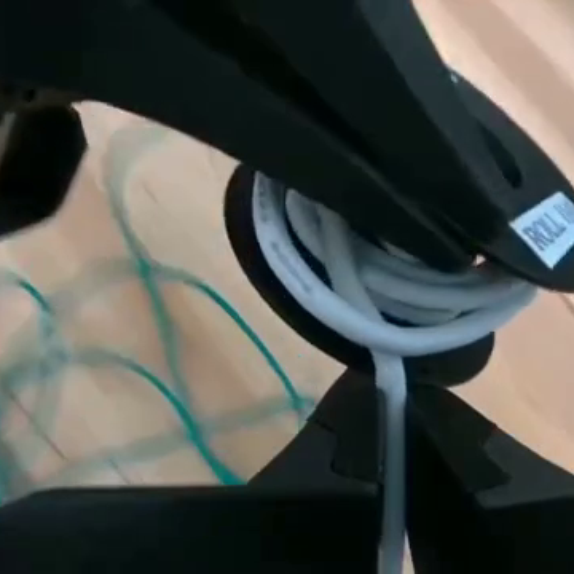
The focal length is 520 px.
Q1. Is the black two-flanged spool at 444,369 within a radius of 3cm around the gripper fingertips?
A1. yep

